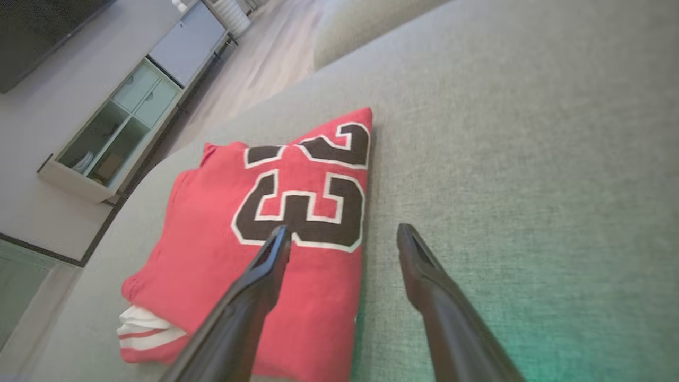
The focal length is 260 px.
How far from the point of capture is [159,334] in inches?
7.02

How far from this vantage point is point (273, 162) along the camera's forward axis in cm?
15.1

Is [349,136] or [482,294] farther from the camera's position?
[349,136]

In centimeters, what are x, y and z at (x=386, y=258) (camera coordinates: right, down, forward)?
(2.3, 2.3, 12.9)

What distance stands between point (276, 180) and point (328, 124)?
0.190 ft

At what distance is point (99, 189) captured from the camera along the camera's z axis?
1579mm

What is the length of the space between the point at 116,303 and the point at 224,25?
3.054 meters

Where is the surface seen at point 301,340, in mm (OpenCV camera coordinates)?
(-16, 54, 109)

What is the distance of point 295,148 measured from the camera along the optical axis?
0.494 feet

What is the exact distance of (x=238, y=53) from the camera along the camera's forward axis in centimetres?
241.2

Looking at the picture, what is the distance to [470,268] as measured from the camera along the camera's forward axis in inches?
4.26

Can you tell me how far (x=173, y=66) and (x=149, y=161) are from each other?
2.544 ft

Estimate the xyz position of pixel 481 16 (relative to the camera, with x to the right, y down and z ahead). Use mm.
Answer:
(107, -148, 193)

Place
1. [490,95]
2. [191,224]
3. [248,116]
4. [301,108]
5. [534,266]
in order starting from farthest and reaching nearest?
[248,116] > [301,108] > [191,224] > [490,95] > [534,266]

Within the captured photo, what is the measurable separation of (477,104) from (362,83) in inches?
4.45

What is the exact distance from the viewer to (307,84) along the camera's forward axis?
0.298 m

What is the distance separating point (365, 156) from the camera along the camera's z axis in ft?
0.512

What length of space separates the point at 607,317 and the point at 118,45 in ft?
9.929

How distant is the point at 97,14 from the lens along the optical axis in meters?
1.833

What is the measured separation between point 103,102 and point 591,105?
2.321m

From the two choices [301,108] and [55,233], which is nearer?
[301,108]

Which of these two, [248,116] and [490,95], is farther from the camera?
[248,116]

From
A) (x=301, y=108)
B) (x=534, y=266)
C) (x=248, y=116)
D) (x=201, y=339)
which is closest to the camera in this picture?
(x=201, y=339)
